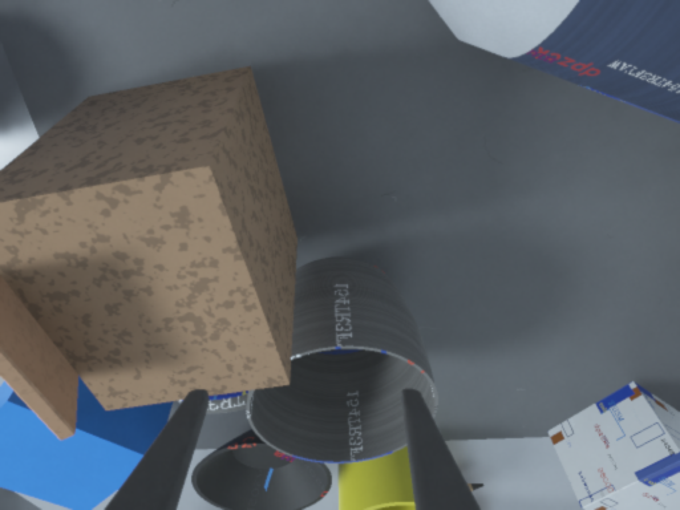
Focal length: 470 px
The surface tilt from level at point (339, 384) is 82°.
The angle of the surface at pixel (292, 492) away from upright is 43°.
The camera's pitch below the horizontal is 53°.
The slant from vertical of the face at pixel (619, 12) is 73°.
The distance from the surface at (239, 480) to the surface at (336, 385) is 120 mm.
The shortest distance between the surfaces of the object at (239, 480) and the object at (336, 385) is 47 mm.
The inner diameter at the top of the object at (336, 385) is 72 mm.
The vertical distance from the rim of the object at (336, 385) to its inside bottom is 56 mm.
